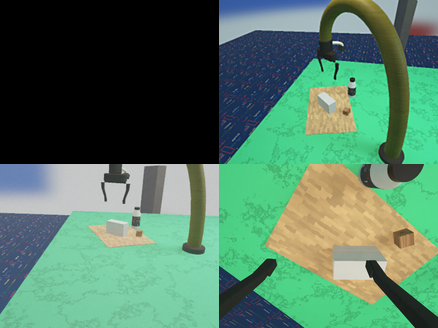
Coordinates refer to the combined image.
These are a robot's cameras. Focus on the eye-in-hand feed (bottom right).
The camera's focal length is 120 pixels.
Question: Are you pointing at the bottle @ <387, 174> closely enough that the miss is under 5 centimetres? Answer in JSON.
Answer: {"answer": false}

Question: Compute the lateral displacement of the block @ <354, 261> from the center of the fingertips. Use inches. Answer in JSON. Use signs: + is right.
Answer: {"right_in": 2}

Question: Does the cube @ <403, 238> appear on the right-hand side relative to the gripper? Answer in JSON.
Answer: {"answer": true}

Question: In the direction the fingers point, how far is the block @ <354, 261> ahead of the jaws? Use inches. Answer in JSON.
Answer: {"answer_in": 3}

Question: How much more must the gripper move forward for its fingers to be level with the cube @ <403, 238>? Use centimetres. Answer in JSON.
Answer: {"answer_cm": 12}

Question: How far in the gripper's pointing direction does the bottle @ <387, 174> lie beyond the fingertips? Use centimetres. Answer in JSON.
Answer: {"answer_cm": 4}

